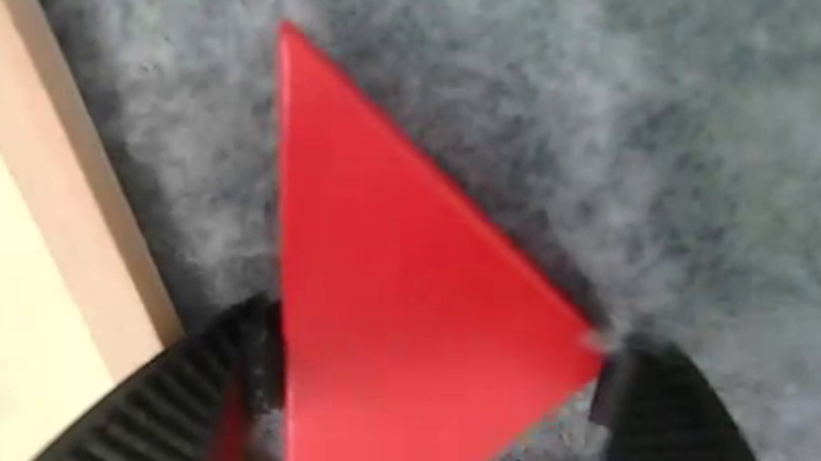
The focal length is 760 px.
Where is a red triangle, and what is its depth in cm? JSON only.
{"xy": [431, 347], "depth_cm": 11.1}
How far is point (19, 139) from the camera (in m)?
0.098
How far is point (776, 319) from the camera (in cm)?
11.4
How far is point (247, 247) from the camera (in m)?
0.115
